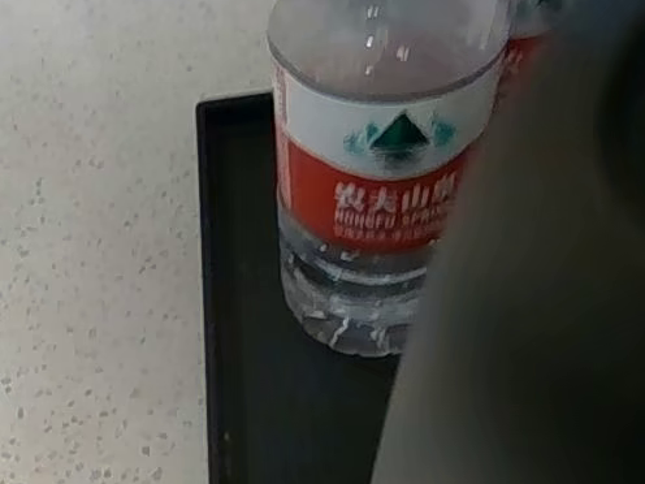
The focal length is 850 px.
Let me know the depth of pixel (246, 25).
around 0.468 m

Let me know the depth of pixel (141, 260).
around 0.357 m

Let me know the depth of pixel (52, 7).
around 0.496 m

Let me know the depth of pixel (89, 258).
around 0.360 m

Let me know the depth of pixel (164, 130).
around 0.413 m

